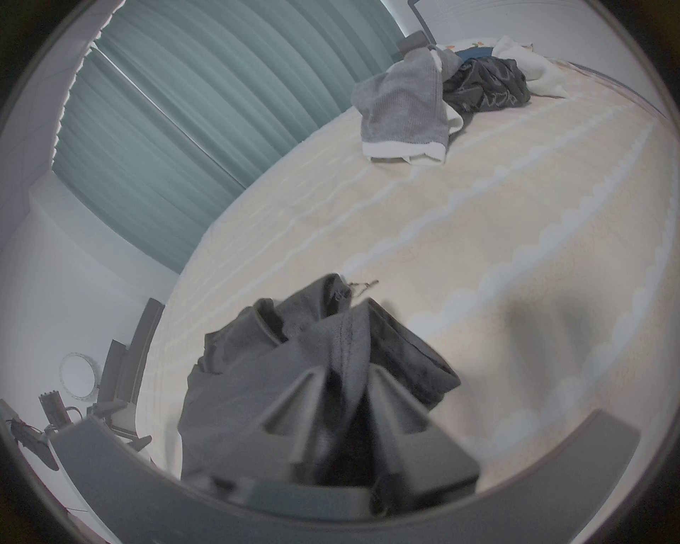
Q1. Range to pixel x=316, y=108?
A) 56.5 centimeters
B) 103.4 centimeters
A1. B

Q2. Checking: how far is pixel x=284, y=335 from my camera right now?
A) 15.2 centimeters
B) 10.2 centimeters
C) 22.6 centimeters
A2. A

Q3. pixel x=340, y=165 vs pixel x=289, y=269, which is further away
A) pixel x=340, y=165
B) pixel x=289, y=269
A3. A

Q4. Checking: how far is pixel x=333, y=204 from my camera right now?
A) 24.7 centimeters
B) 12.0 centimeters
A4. A

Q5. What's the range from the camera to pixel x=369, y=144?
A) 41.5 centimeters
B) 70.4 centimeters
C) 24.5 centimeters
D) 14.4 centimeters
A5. C

